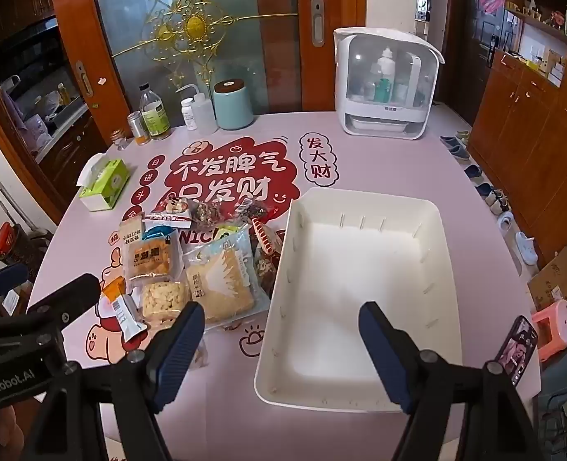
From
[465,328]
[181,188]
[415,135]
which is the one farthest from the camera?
[415,135]

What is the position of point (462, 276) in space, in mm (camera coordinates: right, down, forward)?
(330, 83, 375)

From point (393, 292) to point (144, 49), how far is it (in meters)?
0.93

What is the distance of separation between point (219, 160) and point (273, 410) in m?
0.56

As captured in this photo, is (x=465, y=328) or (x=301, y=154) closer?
(x=465, y=328)

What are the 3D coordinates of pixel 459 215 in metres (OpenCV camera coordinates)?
(0.390, -0.036, 0.461)

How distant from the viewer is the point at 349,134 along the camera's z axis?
65.3cm

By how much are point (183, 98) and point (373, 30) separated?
2.034 ft

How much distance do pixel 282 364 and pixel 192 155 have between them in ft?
1.85

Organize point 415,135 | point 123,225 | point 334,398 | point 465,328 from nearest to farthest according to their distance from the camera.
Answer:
1. point 334,398
2. point 465,328
3. point 123,225
4. point 415,135

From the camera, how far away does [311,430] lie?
0.844ft

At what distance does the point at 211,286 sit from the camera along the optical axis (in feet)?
1.21

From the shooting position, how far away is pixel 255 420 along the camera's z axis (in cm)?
26.9

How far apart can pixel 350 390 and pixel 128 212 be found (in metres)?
0.58

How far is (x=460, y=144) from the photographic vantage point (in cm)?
183.9

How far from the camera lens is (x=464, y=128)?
6.853ft

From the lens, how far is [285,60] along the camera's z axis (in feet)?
2.14

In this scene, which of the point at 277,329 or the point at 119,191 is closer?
the point at 277,329

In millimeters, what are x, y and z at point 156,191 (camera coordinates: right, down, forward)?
(-311, -98, 560)

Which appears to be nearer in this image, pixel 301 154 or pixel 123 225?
pixel 123 225

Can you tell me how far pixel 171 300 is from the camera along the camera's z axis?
356 millimetres

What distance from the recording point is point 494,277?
1.189 ft

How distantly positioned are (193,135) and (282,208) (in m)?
0.43
